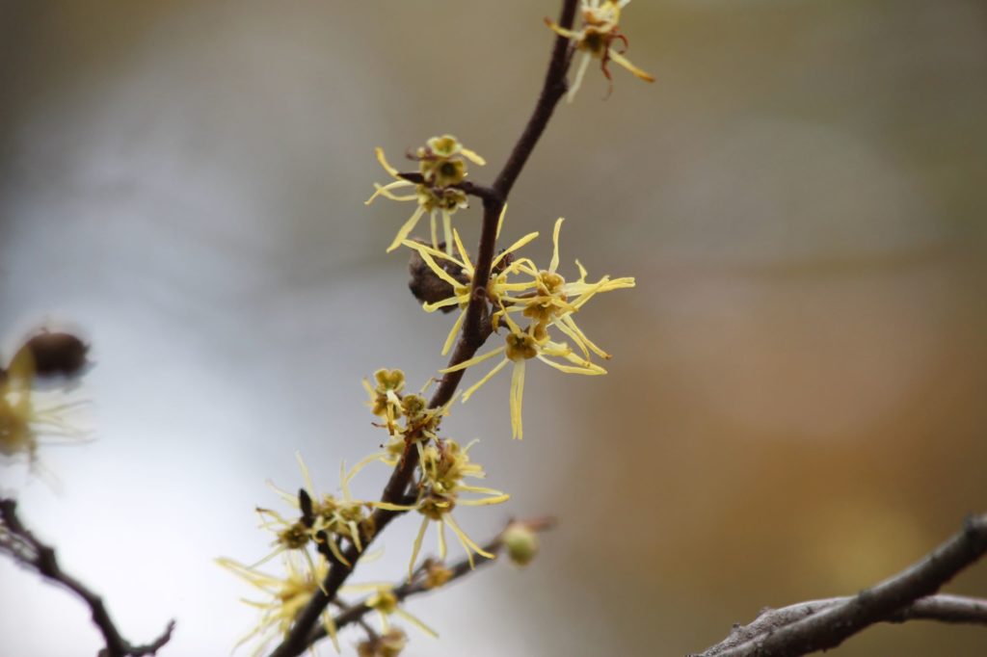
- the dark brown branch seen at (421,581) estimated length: 1.9 in
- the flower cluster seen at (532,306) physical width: 1.5 in
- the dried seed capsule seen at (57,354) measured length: 0.4 in
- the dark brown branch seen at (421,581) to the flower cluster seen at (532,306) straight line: 2.1 in
